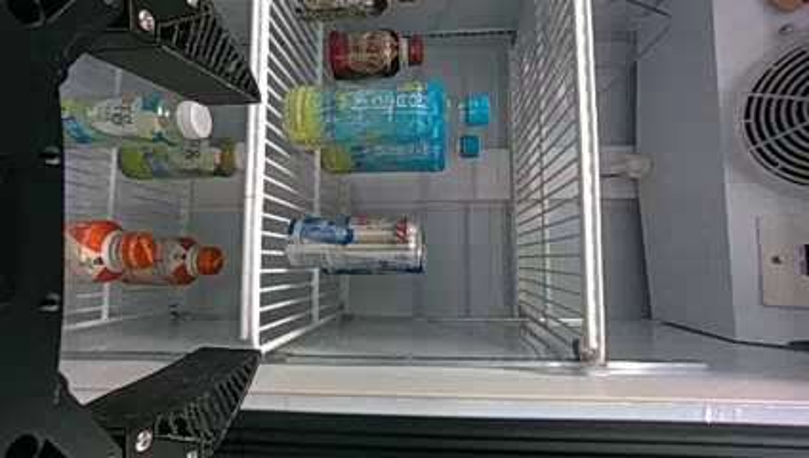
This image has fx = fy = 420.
Sorting the image centre and the lid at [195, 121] by x descending, which comes first, the object or the centre?

the centre

If someone accidentally deleted half the image and the lid survived, which half went, left or right?

right

